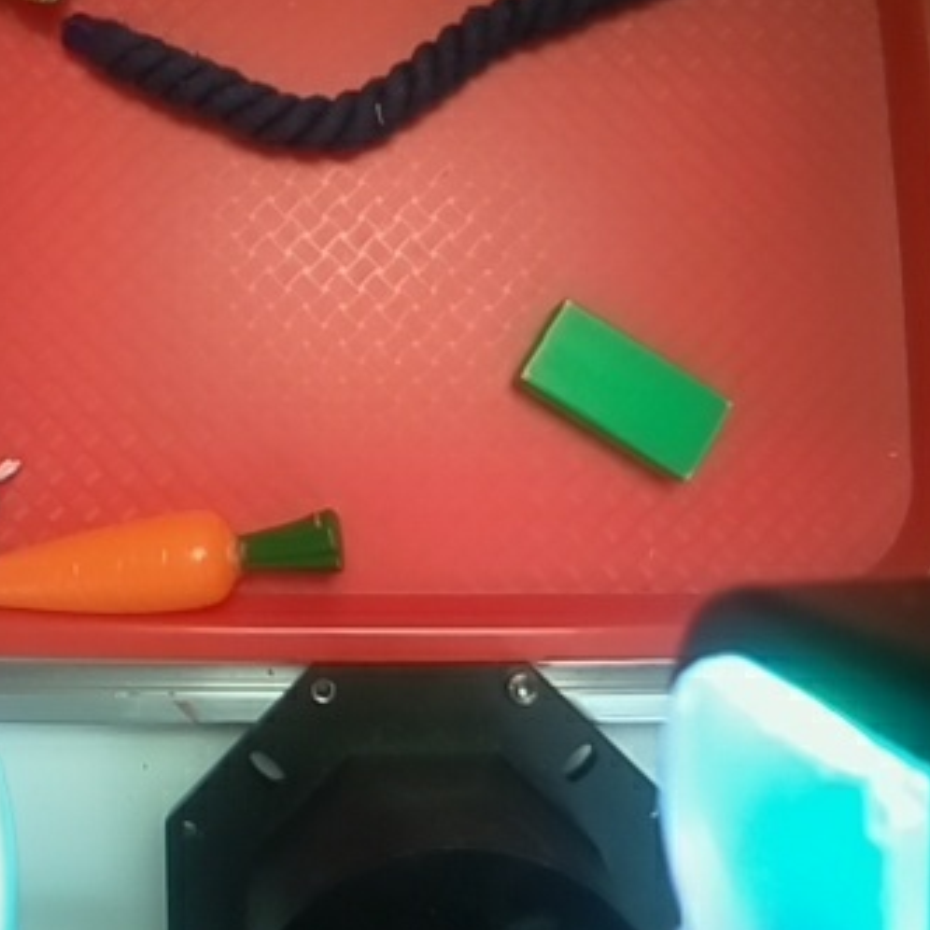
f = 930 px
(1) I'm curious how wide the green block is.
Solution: 31 mm
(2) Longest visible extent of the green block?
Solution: 62 mm
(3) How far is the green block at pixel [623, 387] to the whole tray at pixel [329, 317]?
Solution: 93 mm
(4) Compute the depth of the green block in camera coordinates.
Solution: 281 mm
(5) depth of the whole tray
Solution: 293 mm
